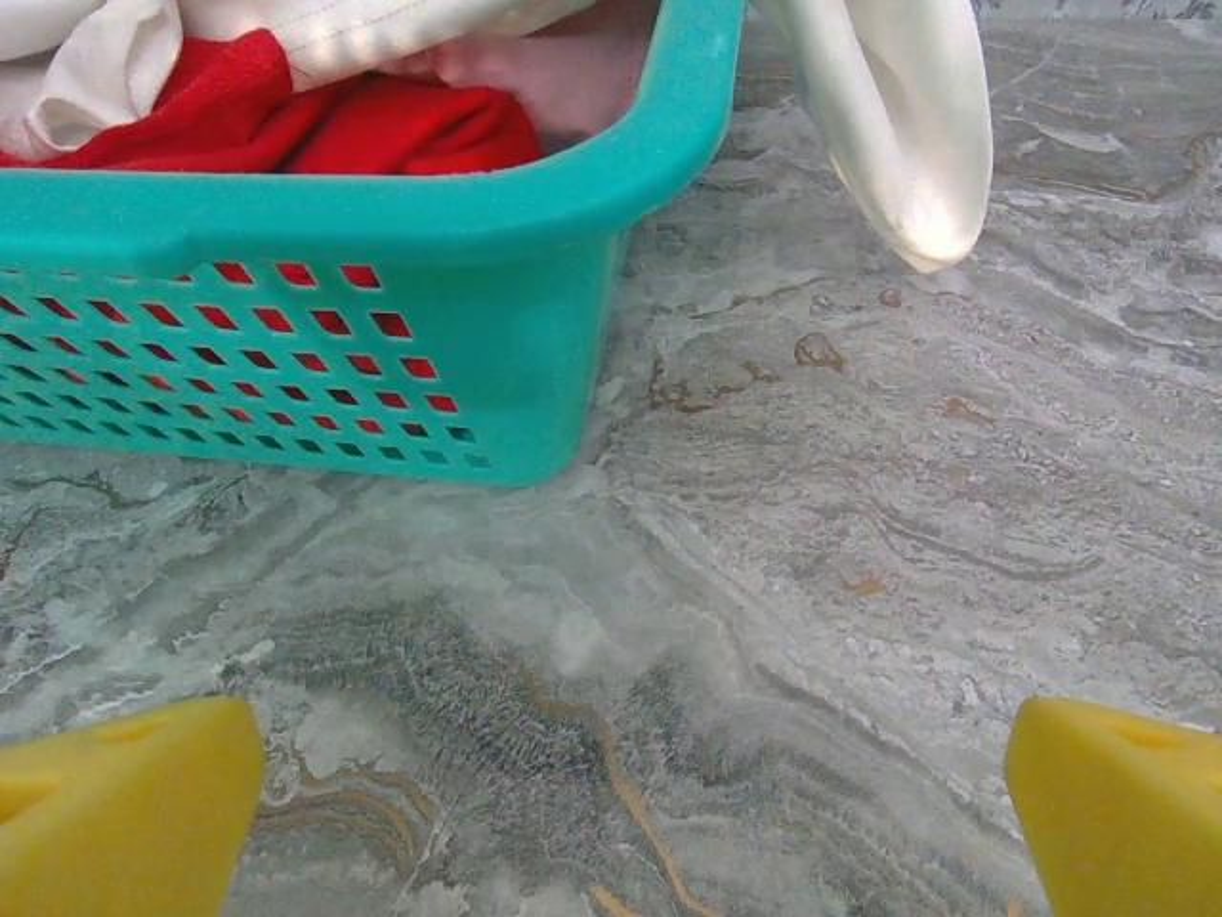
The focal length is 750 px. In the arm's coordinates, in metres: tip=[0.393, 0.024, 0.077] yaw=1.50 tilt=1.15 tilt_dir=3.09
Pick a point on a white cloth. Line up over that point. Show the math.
White cloth: at (888, 71)
Going straight down, the gripper lands at: (646, 855)
Offset right in the picture ≈ 0.060 m
Offset up in the picture ≈ 0.144 m
Picture right, in the arm's axes = (cos(yaw), sin(yaw)) = (cos(1.50), sin(1.50)) = (0.071, 0.997)
Picture up, in the arm's axes = (-sin(yaw), cos(yaw)) = (-0.997, 0.071)
Move = offset right * picture right + offset up * picture up = 0.060 * (0.071, 0.997) + 0.144 * (-0.997, 0.071) = (-0.139, 0.070) m
Goal = tip + move = (0.393, 0.024) + (-0.139, 0.070) = (0.254, 0.094) m
Length of the move = sqrt((-0.139)^2 + 0.070^2) = 0.156 m
Lined up before moving (within 0.02 m)? 0.156 >= 0.02, so no
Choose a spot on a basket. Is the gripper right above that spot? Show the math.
Basket: at (375, 325)
Going straight down, the gripper lands at: (646, 855)
Offset right in the picture ≈ -0.042 m
Offset up in the picture ≈ 0.066 m
Picture right, in the arm's axes = (cos(yaw), sin(yaw)) = (cos(1.50), sin(1.50)) = (0.071, 0.997)
Picture up, in the arm's axes = (-sin(yaw), cos(yaw)) = (-0.997, 0.071)
Move = offset right * picture right + offset up * picture up = -0.042 * (0.071, 0.997) + 0.066 * (-0.997, 0.071) = (-0.069, -0.037) m
Goal = tip + move = (0.393, 0.024) + (-0.069, -0.037) = (0.324, -0.013) m
Length of the move = sqrt((-0.069)^2 + (-0.037)^2) = 0.078 m
Lined up (within 0.02 m)? 0.078 >= 0.02, so no
